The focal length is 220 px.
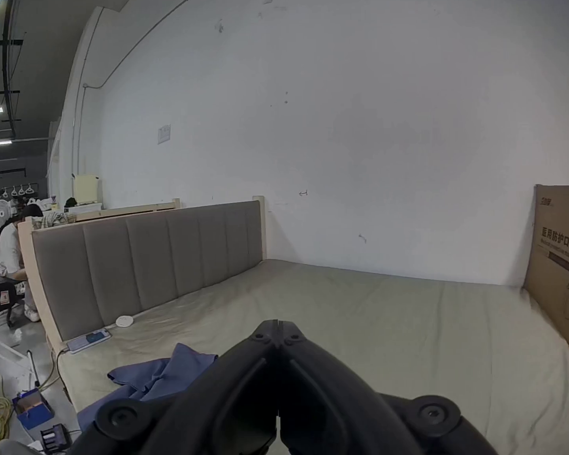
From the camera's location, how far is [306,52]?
1.07 metres

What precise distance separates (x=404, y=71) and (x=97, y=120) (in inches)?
189.44

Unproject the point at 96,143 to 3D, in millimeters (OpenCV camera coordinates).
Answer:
(-3430, -1570, 2981)

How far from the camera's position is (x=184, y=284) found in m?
0.86

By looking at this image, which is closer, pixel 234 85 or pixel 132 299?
pixel 132 299

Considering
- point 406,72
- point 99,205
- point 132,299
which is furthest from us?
point 99,205

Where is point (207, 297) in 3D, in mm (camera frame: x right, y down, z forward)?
(-307, 280, 840)

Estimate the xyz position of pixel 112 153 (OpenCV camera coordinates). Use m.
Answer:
(-2.531, -1.112, 2.558)

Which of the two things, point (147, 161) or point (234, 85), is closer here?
point (234, 85)

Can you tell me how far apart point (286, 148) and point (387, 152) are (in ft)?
1.83

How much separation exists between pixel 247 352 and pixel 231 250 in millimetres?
1061

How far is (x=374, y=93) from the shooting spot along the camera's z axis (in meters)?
0.95

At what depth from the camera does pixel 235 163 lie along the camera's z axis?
4.722 ft

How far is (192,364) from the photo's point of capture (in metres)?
0.44

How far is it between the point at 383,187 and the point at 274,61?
3.352ft

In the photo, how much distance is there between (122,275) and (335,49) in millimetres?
1480

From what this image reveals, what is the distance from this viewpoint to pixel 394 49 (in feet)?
2.74

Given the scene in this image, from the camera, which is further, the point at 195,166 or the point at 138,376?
the point at 195,166

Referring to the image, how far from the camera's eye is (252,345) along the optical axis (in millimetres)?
84

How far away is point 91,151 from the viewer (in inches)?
122.15

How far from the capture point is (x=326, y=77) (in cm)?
105.0

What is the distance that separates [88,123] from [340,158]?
481.1 cm

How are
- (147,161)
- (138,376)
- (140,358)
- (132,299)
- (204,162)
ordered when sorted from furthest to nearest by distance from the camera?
(147,161) > (204,162) > (132,299) > (140,358) > (138,376)
